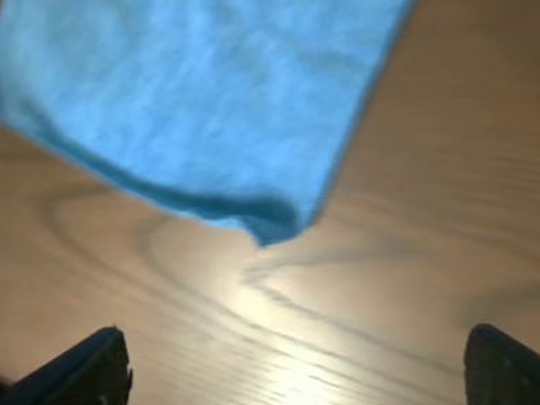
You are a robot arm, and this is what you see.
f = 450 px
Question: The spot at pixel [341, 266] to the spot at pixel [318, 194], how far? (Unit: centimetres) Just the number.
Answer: 4.7

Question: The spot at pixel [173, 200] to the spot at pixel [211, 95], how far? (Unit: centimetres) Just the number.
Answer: 7.8

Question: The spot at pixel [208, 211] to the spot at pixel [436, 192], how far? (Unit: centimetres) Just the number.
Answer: 14.9

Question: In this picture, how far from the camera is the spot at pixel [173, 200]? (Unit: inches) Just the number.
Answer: 12.8

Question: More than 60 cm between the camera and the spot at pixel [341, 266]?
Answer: no

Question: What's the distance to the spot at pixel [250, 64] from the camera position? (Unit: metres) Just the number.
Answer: 0.298

